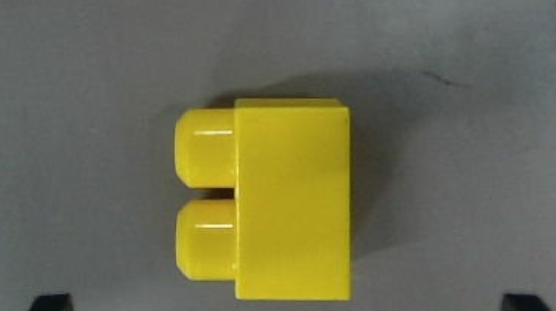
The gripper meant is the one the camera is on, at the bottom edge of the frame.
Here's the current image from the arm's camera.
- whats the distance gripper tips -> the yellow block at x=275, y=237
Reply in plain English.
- The fingertips are 2.6 inches from the yellow block at x=275, y=237.
